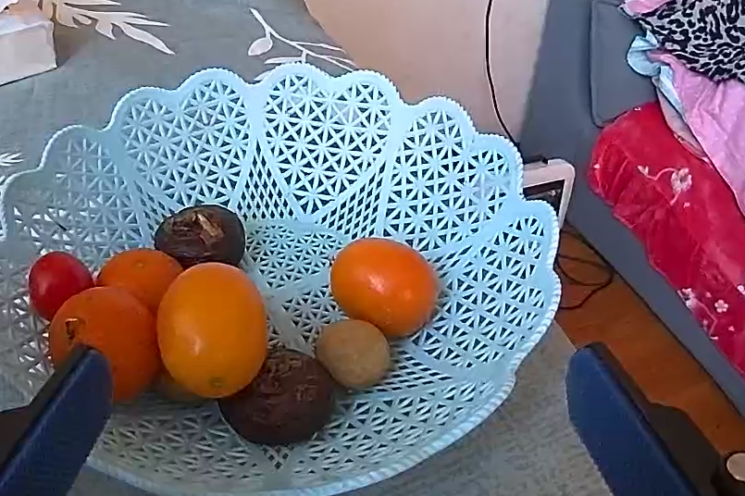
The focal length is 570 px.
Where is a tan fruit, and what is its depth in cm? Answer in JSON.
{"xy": [353, 351], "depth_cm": 19.3}
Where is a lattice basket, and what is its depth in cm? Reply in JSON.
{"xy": [317, 158], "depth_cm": 28.5}
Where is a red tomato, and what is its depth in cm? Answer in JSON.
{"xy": [55, 276], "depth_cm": 18.5}
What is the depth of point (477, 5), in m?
1.414
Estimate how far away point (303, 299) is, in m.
0.236
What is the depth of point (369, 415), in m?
0.184
